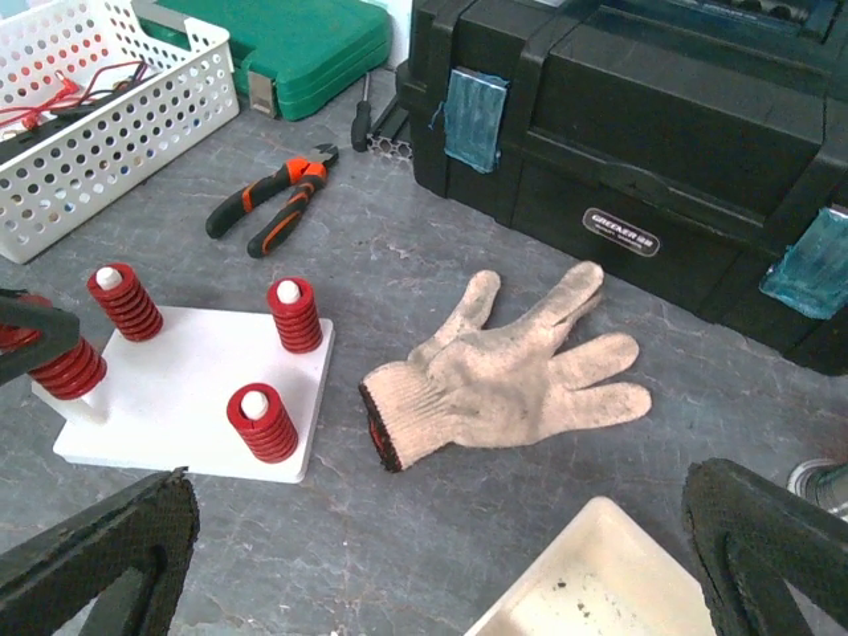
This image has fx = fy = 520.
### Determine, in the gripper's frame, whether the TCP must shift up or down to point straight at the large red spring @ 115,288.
down

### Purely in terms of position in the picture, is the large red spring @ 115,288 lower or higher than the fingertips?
higher

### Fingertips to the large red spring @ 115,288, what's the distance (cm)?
31.8

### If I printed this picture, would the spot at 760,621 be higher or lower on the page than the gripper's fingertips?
lower

